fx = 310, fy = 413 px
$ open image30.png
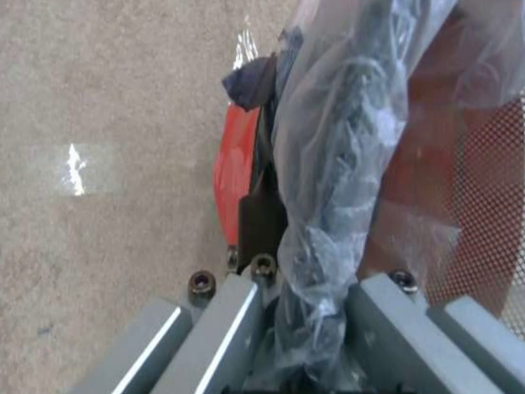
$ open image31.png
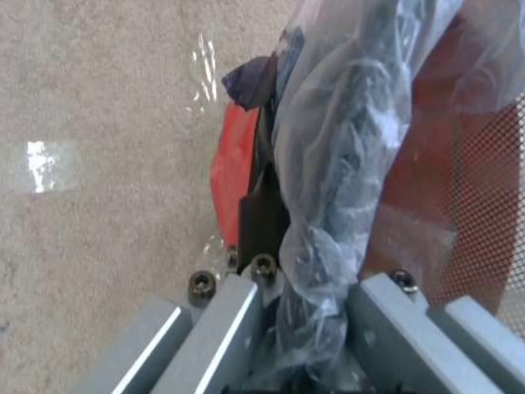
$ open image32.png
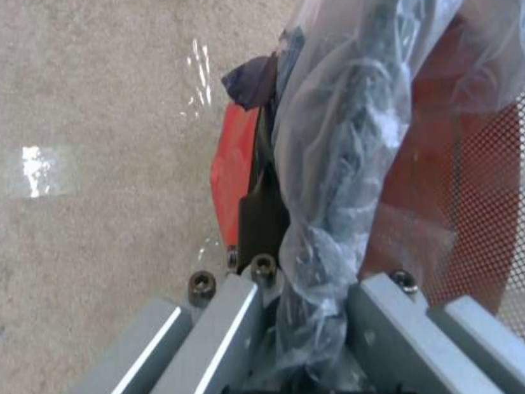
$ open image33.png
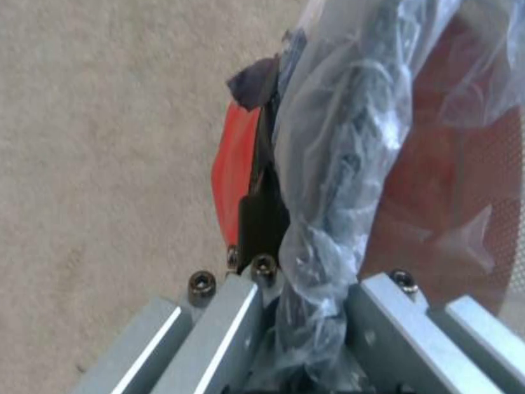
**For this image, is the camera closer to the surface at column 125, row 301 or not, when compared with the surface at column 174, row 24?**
Yep

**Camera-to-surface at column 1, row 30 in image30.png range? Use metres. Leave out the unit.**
0.300

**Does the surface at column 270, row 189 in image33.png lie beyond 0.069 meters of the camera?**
Yep

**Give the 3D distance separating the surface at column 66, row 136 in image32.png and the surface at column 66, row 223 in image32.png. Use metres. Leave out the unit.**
0.076

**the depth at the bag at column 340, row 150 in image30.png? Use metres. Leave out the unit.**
0.083

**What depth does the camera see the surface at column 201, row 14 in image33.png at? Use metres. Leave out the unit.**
0.490

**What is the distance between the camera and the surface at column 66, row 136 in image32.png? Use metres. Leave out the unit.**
0.349

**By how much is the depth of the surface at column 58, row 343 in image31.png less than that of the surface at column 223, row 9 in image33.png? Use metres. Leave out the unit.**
0.160

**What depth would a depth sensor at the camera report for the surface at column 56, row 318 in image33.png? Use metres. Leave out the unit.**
0.367

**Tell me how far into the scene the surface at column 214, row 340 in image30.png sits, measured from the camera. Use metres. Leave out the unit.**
0.076

